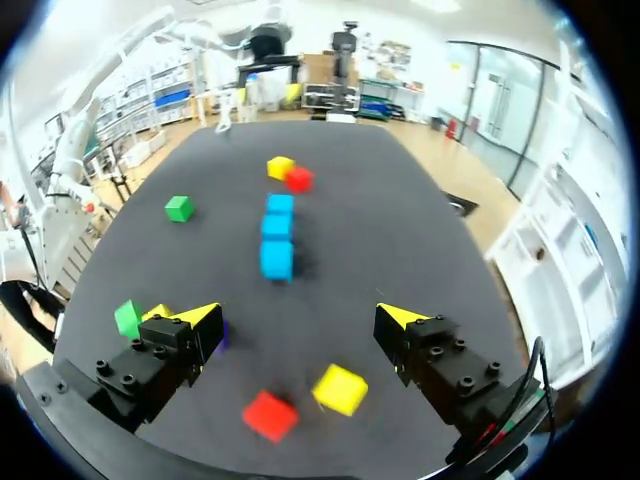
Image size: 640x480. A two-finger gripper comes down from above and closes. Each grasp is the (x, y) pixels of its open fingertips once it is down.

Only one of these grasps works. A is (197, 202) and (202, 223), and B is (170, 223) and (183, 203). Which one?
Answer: B

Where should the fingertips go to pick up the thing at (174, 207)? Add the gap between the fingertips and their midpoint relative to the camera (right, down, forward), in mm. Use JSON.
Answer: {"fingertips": [[164, 221], [198, 203]], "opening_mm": 65, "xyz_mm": [-201, -34, 297]}

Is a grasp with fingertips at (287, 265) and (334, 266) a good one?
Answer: No

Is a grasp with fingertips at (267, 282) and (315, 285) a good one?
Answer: No

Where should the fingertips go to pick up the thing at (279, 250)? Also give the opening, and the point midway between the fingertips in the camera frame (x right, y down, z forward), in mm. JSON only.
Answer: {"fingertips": [[254, 264], [301, 266]], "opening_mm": 54, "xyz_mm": [-32, 37, 234]}

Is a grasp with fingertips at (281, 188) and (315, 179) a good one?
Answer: Yes

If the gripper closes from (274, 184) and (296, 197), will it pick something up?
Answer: No

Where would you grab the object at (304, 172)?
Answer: [[282, 192], [313, 175]]

